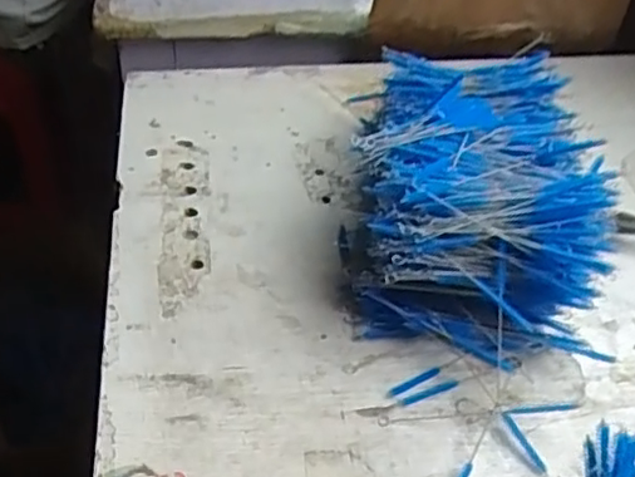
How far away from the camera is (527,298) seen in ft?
1.760

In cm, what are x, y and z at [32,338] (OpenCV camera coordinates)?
(-53.9, 18.5, 127.1)

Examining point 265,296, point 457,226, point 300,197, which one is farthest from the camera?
point 300,197

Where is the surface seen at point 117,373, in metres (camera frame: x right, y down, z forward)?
(-0.146, 0.098, 0.501)

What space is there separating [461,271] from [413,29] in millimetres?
469

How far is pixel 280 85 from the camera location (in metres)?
0.845

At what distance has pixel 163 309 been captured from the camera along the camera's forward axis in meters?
0.554

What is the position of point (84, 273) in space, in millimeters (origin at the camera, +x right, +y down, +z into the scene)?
(-416, 59, 1234)

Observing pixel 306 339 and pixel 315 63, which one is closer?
pixel 306 339

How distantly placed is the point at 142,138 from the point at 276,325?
283 mm

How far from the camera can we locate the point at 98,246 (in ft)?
3.979

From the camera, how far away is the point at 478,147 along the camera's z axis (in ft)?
1.938

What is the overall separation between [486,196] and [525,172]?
0.046 meters

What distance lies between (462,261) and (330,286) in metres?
0.112

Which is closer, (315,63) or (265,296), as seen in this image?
(265,296)

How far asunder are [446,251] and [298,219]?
0.177 m

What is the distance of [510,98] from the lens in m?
0.689

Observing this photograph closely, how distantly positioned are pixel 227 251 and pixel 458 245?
0.639 feet

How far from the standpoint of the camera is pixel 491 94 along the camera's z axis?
0.688m

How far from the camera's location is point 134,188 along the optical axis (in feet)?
2.195

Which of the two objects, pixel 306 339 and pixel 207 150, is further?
pixel 207 150

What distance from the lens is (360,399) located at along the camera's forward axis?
51.2 cm

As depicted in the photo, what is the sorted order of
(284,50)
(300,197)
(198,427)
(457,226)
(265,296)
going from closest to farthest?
1. (198,427)
2. (457,226)
3. (265,296)
4. (300,197)
5. (284,50)
